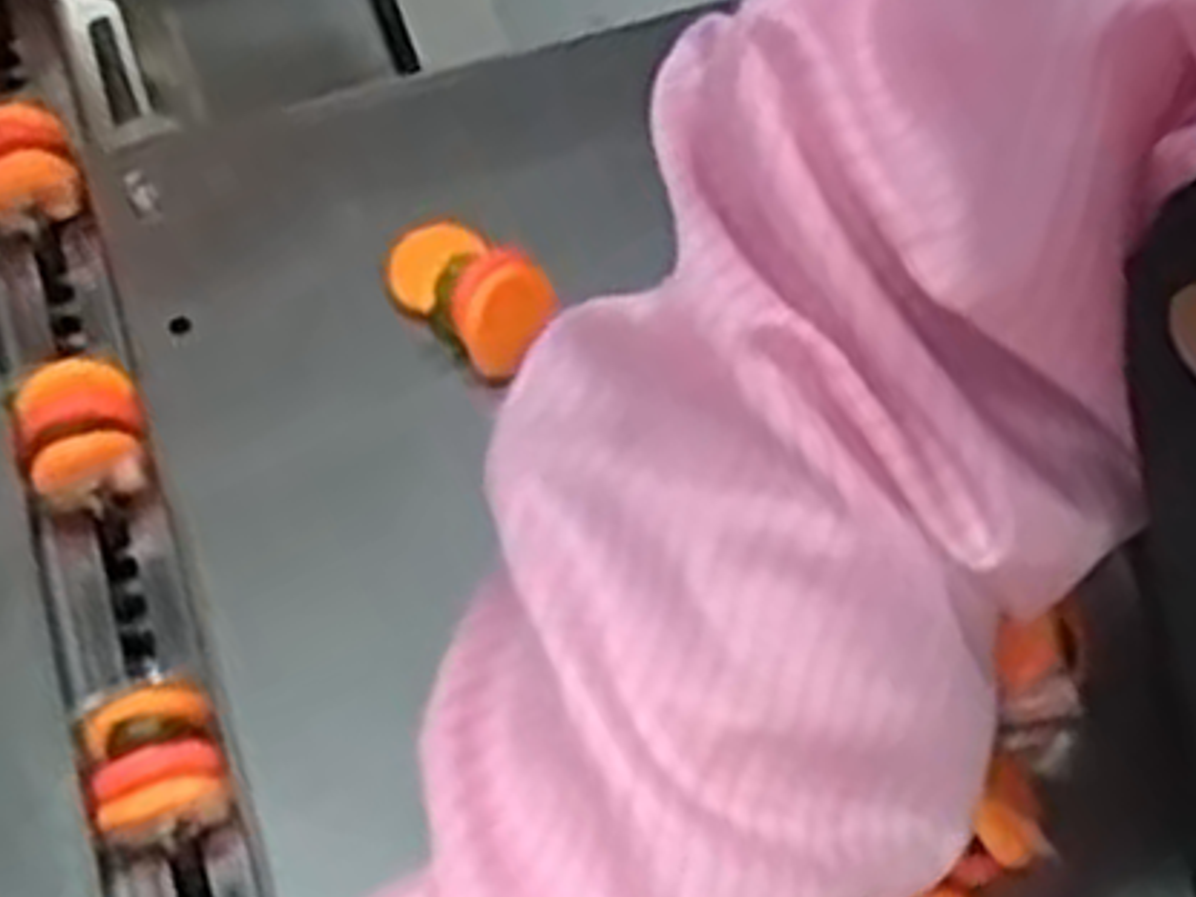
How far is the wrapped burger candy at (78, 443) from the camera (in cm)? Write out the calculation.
Edge pixels: (78, 355), (78, 510)
True span ≈ 4.2 cm
Span in the image = 510 − 355 = 155 px
Focal length ≈ 2030 px
Depth = focal length × true span / span in the image = 2030 × 4.2 / 155 = 55.0 cm
